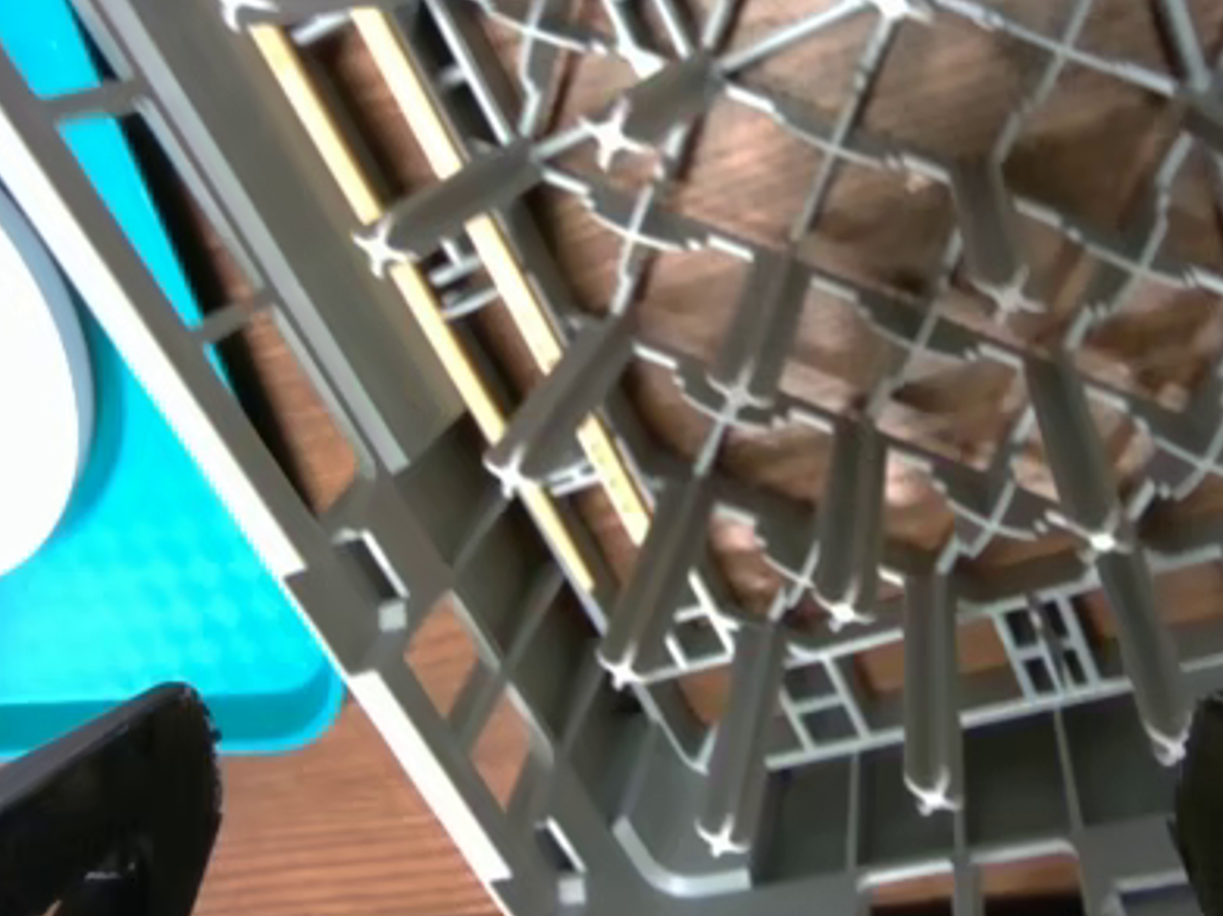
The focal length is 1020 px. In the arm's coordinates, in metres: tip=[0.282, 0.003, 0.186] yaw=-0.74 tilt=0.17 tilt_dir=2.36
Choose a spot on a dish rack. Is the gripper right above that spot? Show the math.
Dish rack: at (727, 817)
Spot straight below the gripper: (823, 213)
Gap right in the picture: about -0.011 m
Gap up in the picture: about -0.125 m
Picture right, in the arm's axes = (cos(yaw), sin(yaw)) = (cos(-0.74), sin(-0.74)) = (0.738, -0.674)
Picture up, in the arm's axes = (-sin(yaw), cos(yaw)) = (0.674, 0.738)
Move = gap right * picture right + gap up * picture up = -0.011 * (0.738, -0.674) + (-0.125) * (0.674, 0.738) = (-0.092, -0.085) m
New position = tip + move = (0.282, 0.003) + (-0.092, -0.085) = (0.190, -0.082) m
Length of the move = sqrt((-0.092)^2 + (-0.085)^2) = 0.125 m
Lined up (within 0.02 m)? 0.125 >= 0.02, so no
